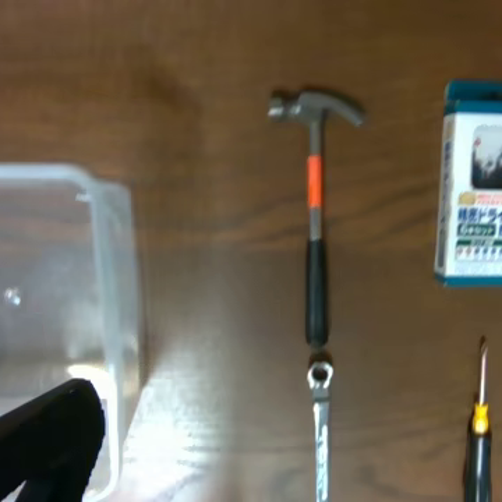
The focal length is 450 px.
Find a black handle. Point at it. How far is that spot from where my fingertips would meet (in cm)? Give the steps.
Where the fingertips would meet: pixel (304, 415), depth ≈ 9.5 cm
Black handle: pixel (317, 267), depth ≈ 33.3 cm
Ahead = object depth - fingertip depth = 33.3 - 9.5 = 23.8 cm
Right of the fingertips ≈ 0.9 cm
Down from the fingertips ≈ -2.2 cm
Total distance = √(ahead² + right² + down²) = √(23.8² + 0.9² + (-2.2)²) = 23.9 cm
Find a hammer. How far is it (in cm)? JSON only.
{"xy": [304, 109], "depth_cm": 31.8}
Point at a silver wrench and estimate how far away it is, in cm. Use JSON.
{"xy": [320, 371], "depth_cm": 35.2}
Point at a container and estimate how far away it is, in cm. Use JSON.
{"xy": [0, 290], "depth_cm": 32.1}
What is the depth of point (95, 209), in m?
0.32
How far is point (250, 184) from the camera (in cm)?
32.7
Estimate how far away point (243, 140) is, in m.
0.32
